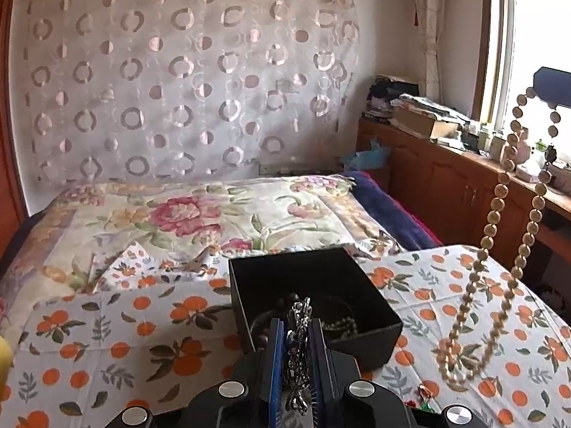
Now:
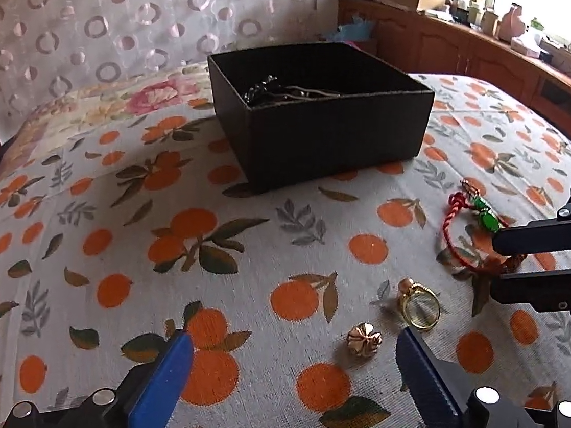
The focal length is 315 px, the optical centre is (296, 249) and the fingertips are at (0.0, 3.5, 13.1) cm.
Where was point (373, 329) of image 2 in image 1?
out of view
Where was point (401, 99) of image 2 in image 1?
[372, 337]
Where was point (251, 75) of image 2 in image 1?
[261, 289]
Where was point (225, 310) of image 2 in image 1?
out of view
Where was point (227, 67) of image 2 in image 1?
[242, 277]
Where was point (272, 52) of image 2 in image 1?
[282, 261]
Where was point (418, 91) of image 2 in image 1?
[389, 326]
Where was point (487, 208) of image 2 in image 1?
[433, 412]
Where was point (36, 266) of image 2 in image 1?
[86, 412]
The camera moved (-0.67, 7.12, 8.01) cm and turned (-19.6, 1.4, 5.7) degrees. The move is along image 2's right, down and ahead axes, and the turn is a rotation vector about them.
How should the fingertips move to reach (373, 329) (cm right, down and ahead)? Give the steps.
In image 1: out of view, so can't triangulate
Depth by eye ≈ 13.4 cm
Right of the camera ≈ 3.4 cm
Down from the camera ≈ 3.5 cm
From the fingertips = (right, down, depth) - fingertips = (3.4, 3.5, 13.4) - (0.0, 3.5, 13.1) = (3.4, 0.0, 0.3) cm
Would closing now pinch that exact spot? maybe
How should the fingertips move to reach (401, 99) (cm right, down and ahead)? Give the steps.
In image 1: (372, 337)
Lens distortion: too large to triangulate
Depth by eye ≈ 17.0 cm
Right of the camera ≈ 6.5 cm
Down from the camera ≈ -9.3 cm
From the fingertips = (right, down, depth) - fingertips = (6.5, -9.3, 17.0) - (0.0, 3.5, 13.1) = (6.5, -12.8, 3.9) cm
Would closing now pinch that exact spot? no
